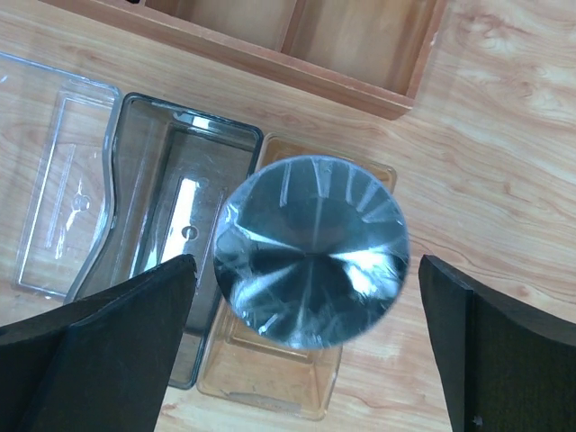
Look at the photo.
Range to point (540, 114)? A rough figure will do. Roughly 28 centimetres
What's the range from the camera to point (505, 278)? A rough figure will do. Roughly 29 centimetres
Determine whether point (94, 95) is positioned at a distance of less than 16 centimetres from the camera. Nope
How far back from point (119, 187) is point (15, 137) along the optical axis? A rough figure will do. Roughly 4 centimetres
